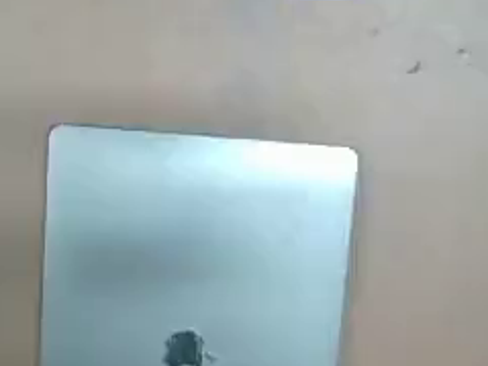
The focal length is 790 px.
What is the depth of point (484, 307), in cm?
56.1
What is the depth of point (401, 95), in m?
0.539
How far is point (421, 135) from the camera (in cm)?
54.3
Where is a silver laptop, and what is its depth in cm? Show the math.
Position in the image: (194, 250)
Opposite edges: (41, 326), (338, 349)
Apparent size = sqrt((338 - 41)^2 + (349 - 326)^2) = 298 px
Real size: about 21.3 cm
Depth = focal length * real size / apparent size = 790 * 21.3 / 298 = 56.5 cm
